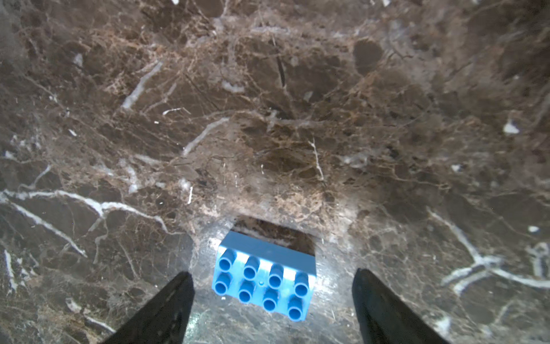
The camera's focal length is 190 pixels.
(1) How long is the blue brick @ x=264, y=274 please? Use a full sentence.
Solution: The real-world length of the blue brick @ x=264, y=274 comes to approximately 62 millimetres.
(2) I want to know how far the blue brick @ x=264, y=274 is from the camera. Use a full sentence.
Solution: In camera coordinates, the blue brick @ x=264, y=274 has a depth of 121 millimetres.
